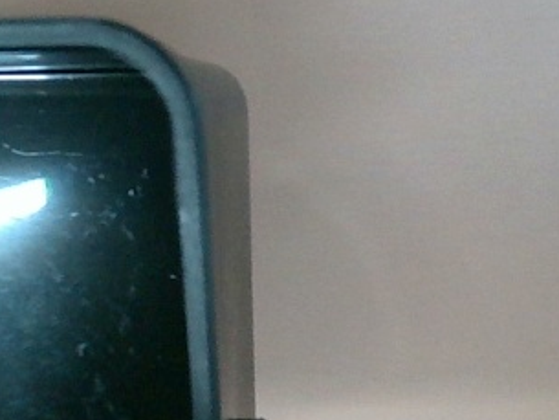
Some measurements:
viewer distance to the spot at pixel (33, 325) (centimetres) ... 21
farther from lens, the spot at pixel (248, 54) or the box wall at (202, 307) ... spot at pixel (248, 54)
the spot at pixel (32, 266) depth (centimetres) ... 20
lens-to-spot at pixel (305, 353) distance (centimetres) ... 39
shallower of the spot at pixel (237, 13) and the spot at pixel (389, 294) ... spot at pixel (237, 13)
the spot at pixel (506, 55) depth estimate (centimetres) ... 32
